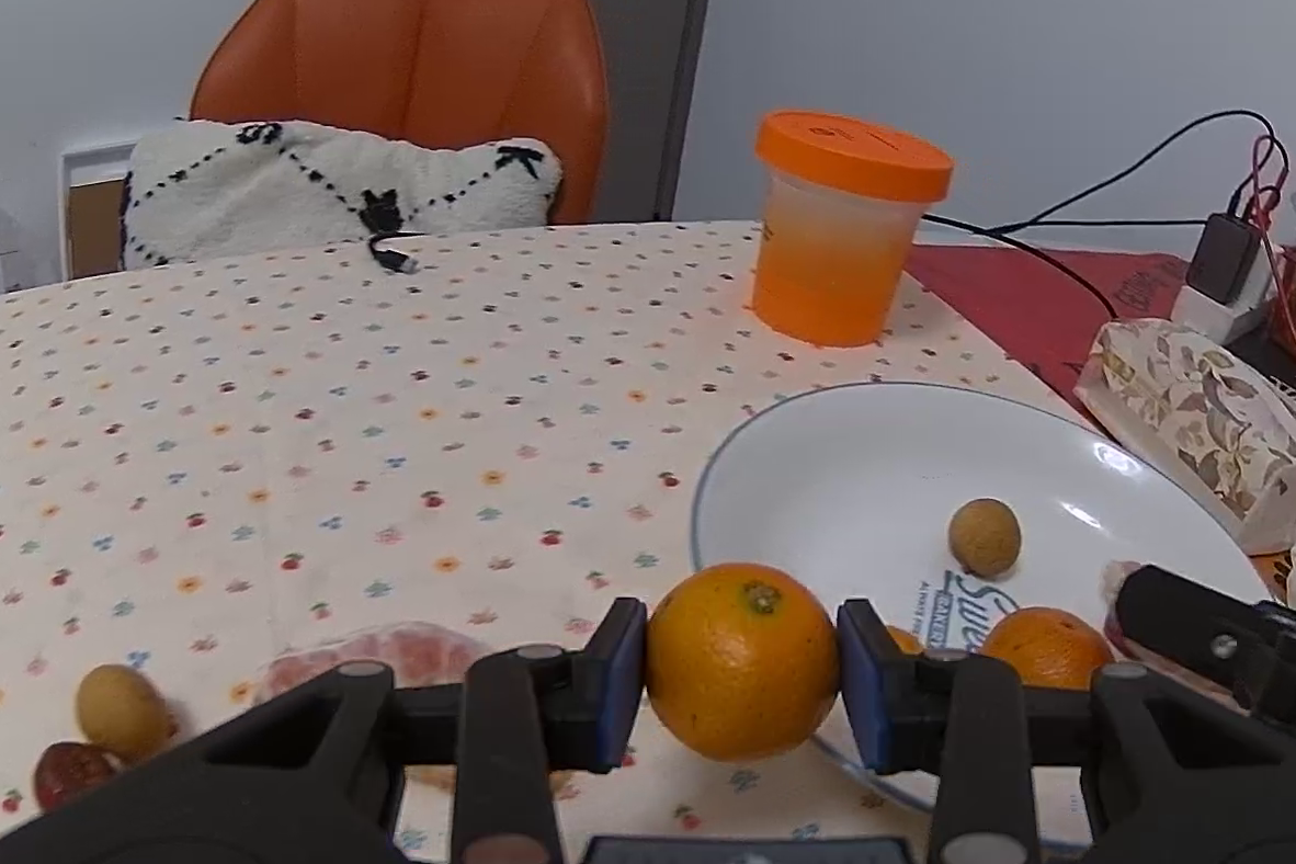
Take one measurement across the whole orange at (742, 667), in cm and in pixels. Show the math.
Real size ~ 3.6 cm
Edge pixels: (742, 563), (742, 762)
Apparent size = 762 - 563 = 199 px
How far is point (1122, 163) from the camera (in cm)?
85.9
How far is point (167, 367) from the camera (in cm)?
29.6
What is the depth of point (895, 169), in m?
0.36
